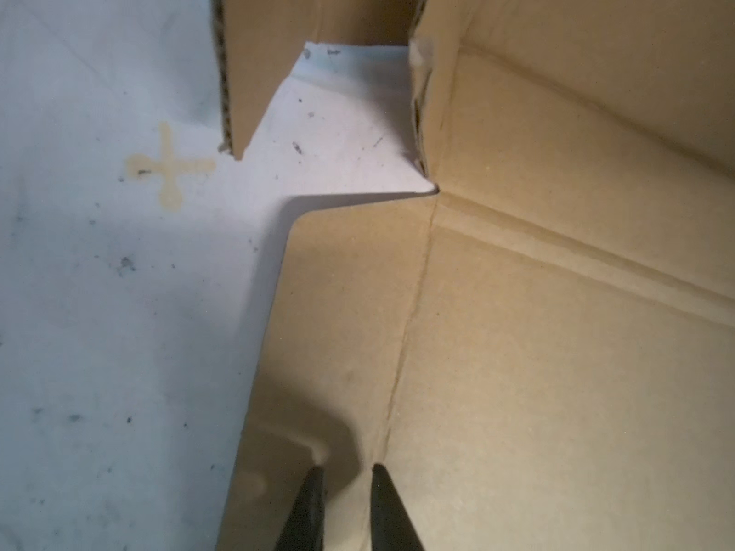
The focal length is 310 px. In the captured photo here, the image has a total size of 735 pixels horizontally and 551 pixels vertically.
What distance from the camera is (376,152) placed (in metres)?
0.111

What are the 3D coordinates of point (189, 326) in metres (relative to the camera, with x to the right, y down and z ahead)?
(-0.055, 0.015, 0.090)

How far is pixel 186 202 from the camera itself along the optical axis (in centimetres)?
9.3

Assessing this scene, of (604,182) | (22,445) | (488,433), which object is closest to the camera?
(22,445)

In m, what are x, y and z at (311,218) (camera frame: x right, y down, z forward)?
(-0.019, -0.017, 0.103)

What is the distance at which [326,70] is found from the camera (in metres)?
0.108

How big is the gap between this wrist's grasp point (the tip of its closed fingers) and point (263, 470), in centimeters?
2.6

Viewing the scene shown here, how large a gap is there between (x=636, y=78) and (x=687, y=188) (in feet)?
0.193

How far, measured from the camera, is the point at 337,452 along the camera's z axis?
0.100 m

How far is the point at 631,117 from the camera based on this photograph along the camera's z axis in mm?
141

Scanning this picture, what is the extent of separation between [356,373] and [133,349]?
69mm

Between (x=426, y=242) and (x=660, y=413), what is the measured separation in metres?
0.127

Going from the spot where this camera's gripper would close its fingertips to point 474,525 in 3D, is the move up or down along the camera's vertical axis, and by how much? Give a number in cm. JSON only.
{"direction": "down", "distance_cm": 2.9}

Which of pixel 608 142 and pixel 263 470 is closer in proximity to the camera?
pixel 263 470

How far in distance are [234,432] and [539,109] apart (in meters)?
0.156

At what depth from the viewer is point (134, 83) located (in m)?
0.091

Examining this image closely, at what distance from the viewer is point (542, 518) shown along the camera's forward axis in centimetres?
12.0

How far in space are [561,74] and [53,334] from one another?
189 millimetres

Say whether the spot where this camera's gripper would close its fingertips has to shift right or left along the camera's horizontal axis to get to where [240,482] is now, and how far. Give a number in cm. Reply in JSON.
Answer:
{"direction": "left", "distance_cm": 3.2}

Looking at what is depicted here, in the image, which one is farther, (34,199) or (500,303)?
(500,303)

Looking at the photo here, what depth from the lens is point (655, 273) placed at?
14.3 cm

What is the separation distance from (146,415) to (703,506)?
0.767 ft

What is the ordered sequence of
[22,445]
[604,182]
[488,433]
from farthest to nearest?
[604,182] > [488,433] > [22,445]

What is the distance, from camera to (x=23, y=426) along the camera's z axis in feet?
0.251

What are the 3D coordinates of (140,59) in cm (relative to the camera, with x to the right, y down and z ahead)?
(-6.8, -6.0, 9.2)

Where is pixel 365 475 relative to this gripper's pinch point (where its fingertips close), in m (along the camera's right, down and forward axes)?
(0.007, 0.006, 0.013)

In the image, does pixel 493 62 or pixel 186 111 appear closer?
pixel 186 111
